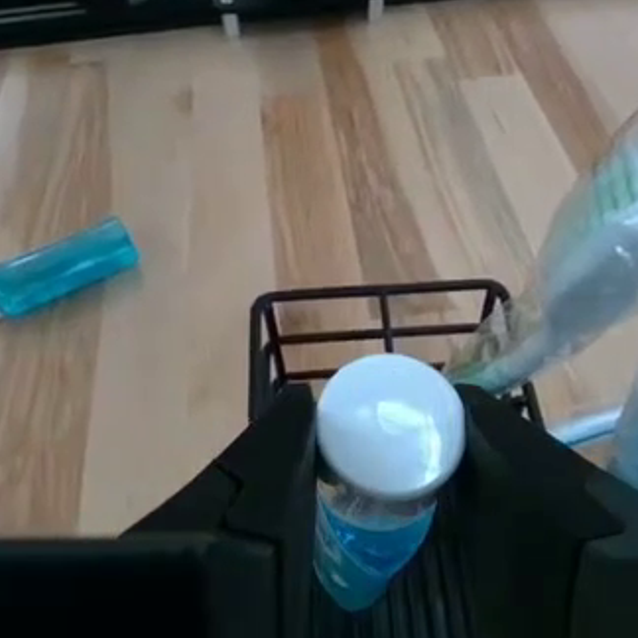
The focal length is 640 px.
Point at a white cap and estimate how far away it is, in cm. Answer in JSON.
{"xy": [390, 406], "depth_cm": 9.4}
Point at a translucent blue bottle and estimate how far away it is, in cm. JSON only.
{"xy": [22, 282], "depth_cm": 30.5}
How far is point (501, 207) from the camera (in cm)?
34.7
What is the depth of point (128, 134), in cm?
40.1
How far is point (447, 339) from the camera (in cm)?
29.5
